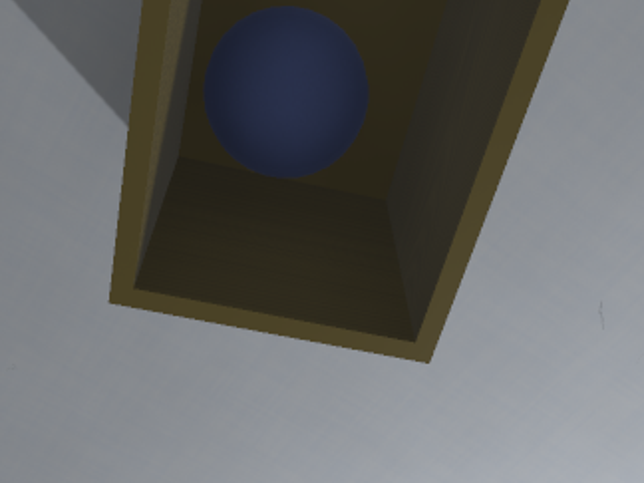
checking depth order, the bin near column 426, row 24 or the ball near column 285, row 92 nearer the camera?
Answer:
the ball
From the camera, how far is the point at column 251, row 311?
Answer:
approx. 18.2 cm
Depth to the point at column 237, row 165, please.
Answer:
approx. 25.1 cm
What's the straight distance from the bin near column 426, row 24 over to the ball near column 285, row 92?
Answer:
approx. 5.7 cm
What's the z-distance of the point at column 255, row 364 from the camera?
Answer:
approx. 28.8 cm
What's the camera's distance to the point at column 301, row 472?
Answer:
approx. 31.1 cm
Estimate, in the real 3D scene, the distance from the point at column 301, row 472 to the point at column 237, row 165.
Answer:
approx. 12.9 cm
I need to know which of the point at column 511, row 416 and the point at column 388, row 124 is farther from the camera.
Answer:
the point at column 511, row 416
